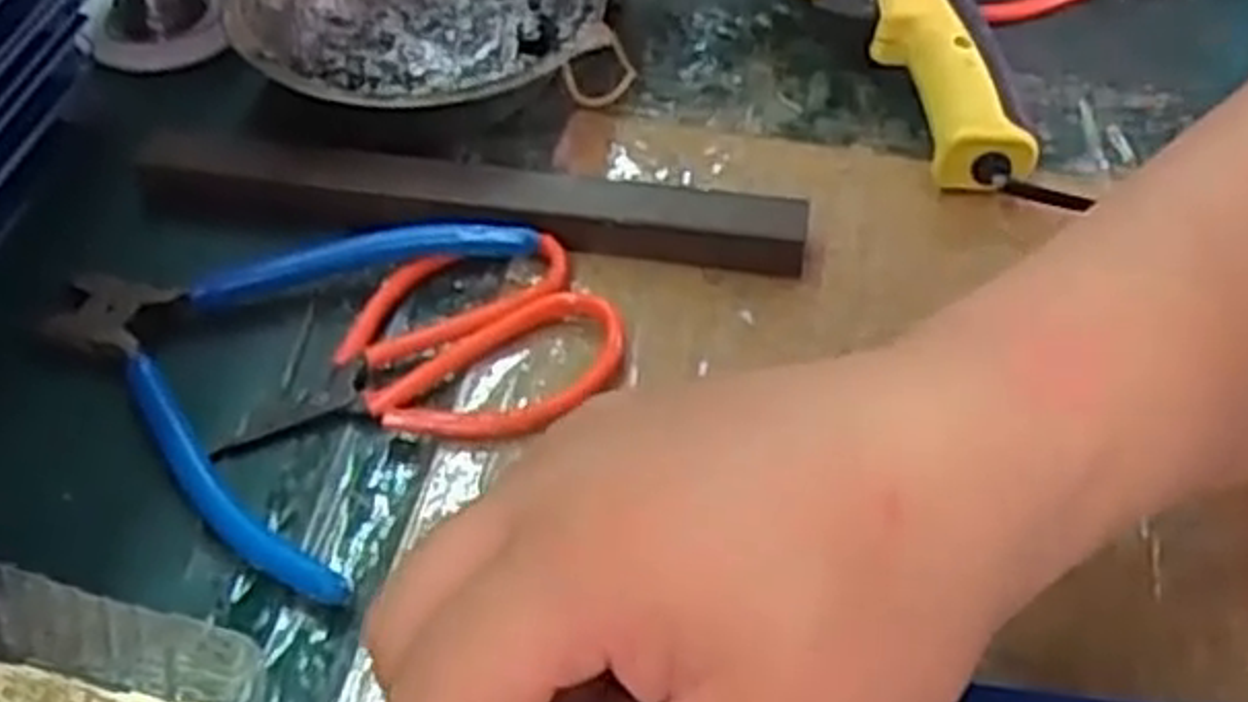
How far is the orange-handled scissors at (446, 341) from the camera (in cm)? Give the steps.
Edges: (213, 450), (623, 374)
Physical size parallel to the image plane ≈ 12.0 cm
Size in the image = √((623 - 213)² + (450 - 374)²) = 417 px
Focal length ≈ 1320 px
Depth = focal length × physical size / size in the image = 1320 × 12.0 / 417 = 38.0 cm
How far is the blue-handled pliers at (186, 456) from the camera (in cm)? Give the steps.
Edges: (39, 330), (537, 235)
Physical size parallel to the image plane ≈ 14.5 cm
Size in the image = √((537 - 39)² + (330 - 235)²) = 507 px
Depth = focal length × physical size / size in the image = 1320 × 14.5 / 507 = 37.8 cm
